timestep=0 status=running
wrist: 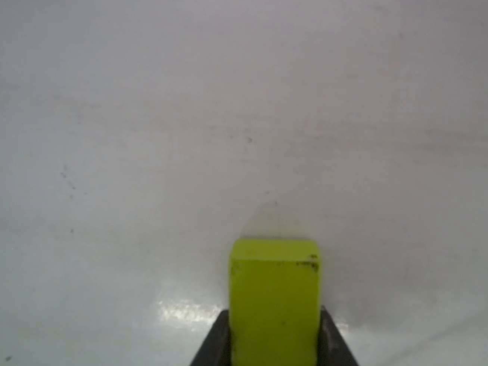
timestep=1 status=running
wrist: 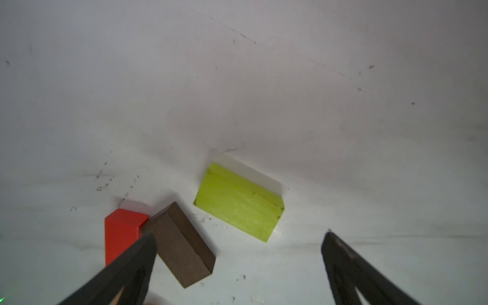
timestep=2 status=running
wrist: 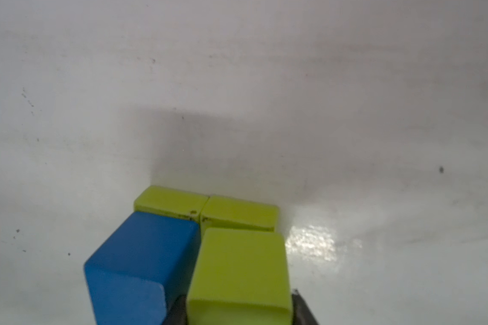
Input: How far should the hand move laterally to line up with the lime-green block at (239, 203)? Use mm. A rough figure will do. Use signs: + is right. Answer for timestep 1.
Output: +2
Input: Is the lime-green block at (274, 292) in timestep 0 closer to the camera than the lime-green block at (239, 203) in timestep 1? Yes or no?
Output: yes
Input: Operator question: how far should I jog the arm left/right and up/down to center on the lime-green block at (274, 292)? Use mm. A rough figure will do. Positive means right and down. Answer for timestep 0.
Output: +2, -22
